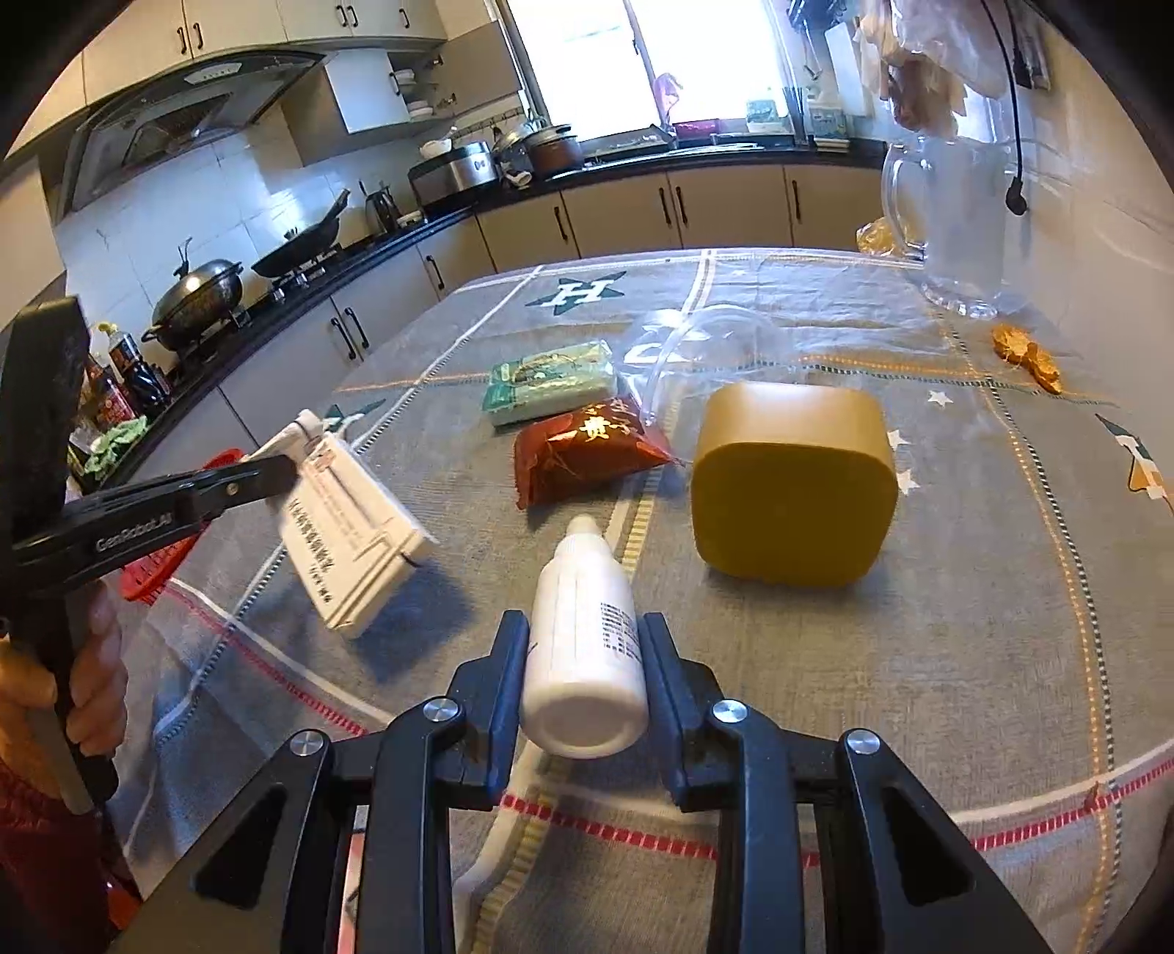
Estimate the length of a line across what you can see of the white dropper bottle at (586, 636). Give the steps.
True span ≈ 2.6 cm
Opposite edges: (530, 636), (638, 636)
Span in pixels = 638 − 530 = 108 px
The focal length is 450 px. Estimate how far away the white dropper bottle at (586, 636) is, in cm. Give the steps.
Distance from the camera = focal length × true span ÷ span in pixels = 450 × 2.6 ÷ 108 = 10.8 cm
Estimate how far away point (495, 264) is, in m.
1.539
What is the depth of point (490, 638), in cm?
16.2
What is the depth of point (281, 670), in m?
0.171
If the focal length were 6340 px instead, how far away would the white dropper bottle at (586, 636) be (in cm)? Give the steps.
Distance from the camera = focal length × true span ÷ span in pixels = 6340 × 2.6 ÷ 108 = 152.6 cm
